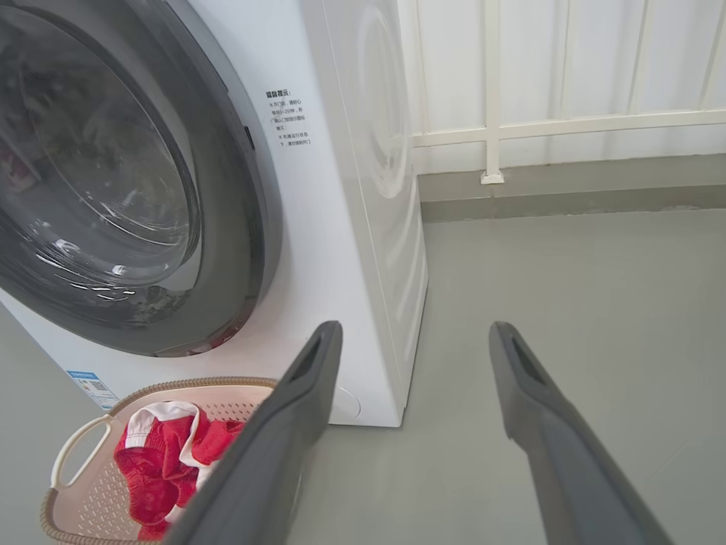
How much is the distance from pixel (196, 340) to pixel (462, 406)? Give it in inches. 15.0in
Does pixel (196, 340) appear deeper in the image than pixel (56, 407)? No
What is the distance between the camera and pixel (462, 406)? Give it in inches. 21.8in
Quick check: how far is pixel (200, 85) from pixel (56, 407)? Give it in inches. 31.2in
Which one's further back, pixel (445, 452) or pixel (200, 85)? Pixel (445, 452)
